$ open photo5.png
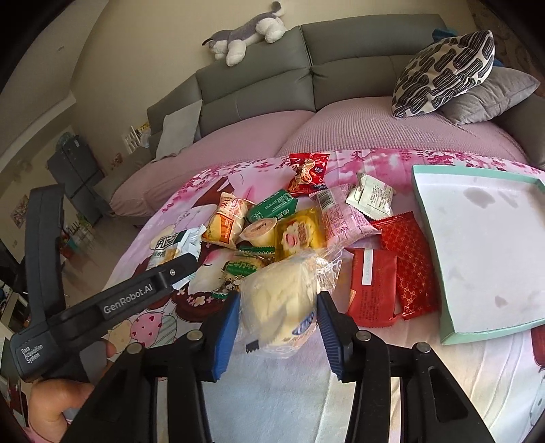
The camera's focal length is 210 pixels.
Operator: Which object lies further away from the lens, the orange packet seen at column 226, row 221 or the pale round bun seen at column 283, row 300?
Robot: That would be the orange packet.
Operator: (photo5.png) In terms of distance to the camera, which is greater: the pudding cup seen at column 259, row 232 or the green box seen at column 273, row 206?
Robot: The green box, it's more distant.
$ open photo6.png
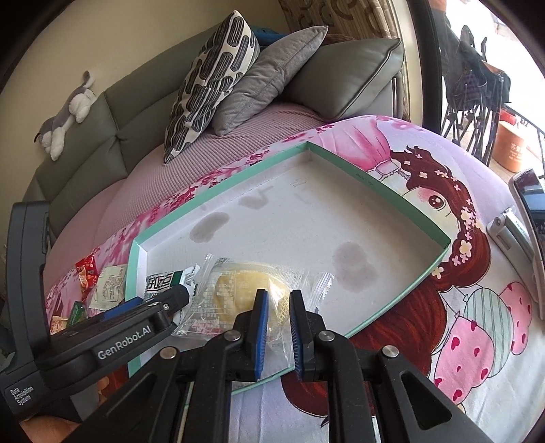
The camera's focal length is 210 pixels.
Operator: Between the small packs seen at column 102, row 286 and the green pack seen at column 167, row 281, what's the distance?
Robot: ~14.8 cm
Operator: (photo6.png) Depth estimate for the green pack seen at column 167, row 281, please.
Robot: That's 17.9 cm.
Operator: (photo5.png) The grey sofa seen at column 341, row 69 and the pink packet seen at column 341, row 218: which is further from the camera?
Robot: Looks like the grey sofa.
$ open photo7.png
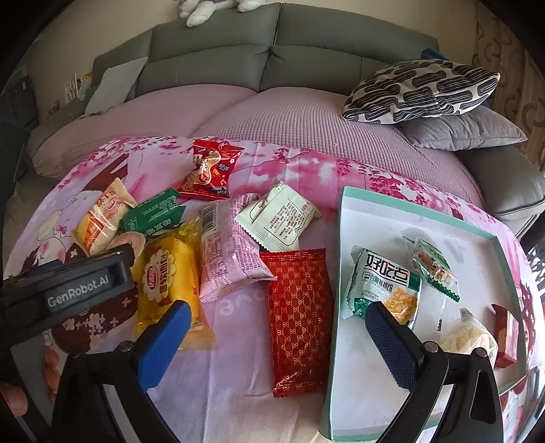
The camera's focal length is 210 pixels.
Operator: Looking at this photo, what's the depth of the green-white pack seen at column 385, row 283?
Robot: Roughly 14.7 cm from the viewpoint.
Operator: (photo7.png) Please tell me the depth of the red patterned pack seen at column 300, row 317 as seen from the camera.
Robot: 15.2 cm or so.
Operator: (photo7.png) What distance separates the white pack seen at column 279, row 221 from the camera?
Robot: The camera is 18.2 cm from the white pack seen at column 279, row 221.
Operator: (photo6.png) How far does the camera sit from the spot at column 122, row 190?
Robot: Estimated at 55.1 cm.
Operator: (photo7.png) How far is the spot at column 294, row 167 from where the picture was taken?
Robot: Around 28.1 cm.
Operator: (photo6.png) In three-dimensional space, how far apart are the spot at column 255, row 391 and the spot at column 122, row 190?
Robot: About 71.7 cm apart.
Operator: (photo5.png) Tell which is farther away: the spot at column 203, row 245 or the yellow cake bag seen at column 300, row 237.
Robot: The spot at column 203, row 245 sits farther back.
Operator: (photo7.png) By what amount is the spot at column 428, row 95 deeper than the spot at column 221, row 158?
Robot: 3.6 cm more distance.
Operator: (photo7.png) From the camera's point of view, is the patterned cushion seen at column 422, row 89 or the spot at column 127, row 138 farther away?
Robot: My answer is the spot at column 127, row 138.
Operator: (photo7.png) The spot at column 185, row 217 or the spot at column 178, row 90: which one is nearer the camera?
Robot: The spot at column 185, row 217 is closest.
